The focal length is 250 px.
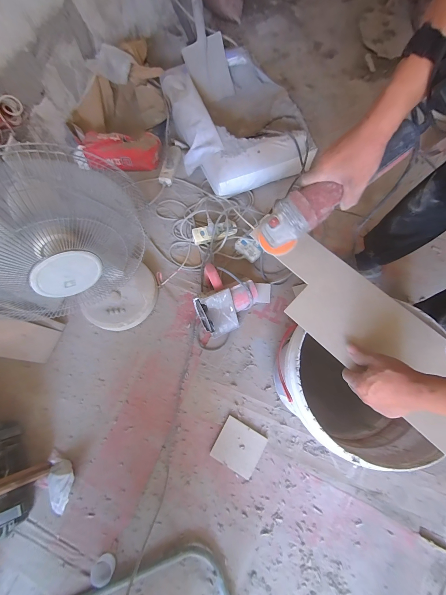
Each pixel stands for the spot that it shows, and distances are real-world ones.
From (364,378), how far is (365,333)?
0.10 m

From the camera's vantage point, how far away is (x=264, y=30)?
1225mm

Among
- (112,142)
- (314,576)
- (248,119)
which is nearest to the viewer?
(314,576)

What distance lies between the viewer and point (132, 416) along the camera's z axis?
742 millimetres

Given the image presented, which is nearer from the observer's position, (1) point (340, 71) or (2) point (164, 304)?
(2) point (164, 304)

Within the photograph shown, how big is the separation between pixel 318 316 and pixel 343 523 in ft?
1.95

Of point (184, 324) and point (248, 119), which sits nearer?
point (184, 324)

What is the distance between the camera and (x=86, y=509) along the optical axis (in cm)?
66.6

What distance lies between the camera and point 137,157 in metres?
0.98

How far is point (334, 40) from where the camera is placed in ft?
3.93

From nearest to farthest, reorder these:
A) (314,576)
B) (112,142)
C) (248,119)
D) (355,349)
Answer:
1. (355,349)
2. (314,576)
3. (112,142)
4. (248,119)

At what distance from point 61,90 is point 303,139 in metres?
0.85

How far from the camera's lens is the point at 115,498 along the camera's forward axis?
67.5 cm

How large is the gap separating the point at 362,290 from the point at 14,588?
112.1 cm

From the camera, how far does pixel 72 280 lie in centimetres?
50.9

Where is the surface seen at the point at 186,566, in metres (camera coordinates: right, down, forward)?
(-0.095, 0.696, 0.622)

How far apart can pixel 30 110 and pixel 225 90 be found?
29.51 inches

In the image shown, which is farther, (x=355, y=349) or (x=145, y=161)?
(x=145, y=161)

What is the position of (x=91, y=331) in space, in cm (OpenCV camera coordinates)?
(-43.9, 11.5, 82.2)

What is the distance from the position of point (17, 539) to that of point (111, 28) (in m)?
1.73

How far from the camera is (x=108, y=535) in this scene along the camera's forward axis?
2.129 ft

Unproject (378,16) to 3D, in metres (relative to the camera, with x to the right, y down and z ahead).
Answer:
(0.746, -1.350, 1.233)

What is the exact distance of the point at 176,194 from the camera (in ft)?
3.24
